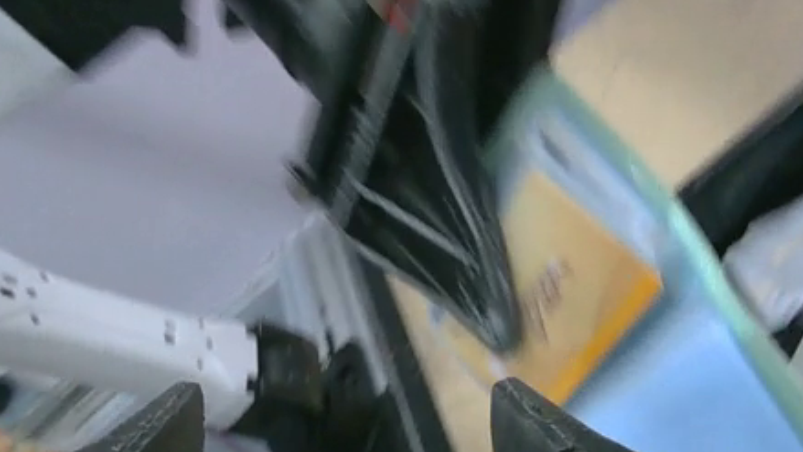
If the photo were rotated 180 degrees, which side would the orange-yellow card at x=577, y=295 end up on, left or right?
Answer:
left
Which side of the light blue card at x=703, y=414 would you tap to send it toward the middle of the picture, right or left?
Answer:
right
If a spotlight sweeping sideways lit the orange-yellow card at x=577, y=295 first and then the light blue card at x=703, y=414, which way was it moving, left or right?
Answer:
right
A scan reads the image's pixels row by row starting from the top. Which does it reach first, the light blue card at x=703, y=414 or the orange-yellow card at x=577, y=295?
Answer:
the orange-yellow card
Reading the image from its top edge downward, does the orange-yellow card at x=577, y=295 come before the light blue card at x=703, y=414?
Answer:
yes
